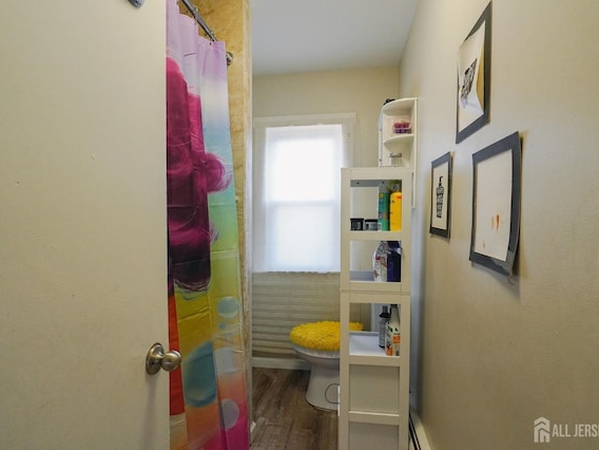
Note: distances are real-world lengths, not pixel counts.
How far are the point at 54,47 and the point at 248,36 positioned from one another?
4.27 feet

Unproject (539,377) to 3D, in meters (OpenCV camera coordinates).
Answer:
(0.46, 0.29, 0.51)

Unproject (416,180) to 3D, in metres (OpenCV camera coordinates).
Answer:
(0.71, -0.27, 1.62)

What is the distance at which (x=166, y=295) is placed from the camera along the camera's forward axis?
0.70 metres

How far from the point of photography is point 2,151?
0.37m

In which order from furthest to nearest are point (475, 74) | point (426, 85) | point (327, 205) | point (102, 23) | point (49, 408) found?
1. point (327, 205)
2. point (426, 85)
3. point (475, 74)
4. point (102, 23)
5. point (49, 408)

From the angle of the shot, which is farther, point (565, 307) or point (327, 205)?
point (327, 205)

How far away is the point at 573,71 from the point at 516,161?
187 millimetres

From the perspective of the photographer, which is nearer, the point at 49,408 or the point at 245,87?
the point at 49,408

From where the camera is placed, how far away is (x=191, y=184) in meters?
1.02

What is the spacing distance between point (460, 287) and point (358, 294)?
0.44 metres

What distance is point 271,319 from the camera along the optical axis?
2435 mm

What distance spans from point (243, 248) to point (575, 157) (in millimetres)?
1293

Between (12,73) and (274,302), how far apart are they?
224 centimetres

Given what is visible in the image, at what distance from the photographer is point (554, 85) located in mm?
479

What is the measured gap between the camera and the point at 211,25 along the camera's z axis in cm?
144

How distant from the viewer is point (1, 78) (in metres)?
0.37

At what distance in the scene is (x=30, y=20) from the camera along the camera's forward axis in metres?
0.40

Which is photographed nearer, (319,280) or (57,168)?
(57,168)

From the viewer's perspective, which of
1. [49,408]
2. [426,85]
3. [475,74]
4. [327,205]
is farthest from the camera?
[327,205]

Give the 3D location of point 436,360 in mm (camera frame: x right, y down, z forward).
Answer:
(591, 586, 1154)

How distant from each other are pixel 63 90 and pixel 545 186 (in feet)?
2.83

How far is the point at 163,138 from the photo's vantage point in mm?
704
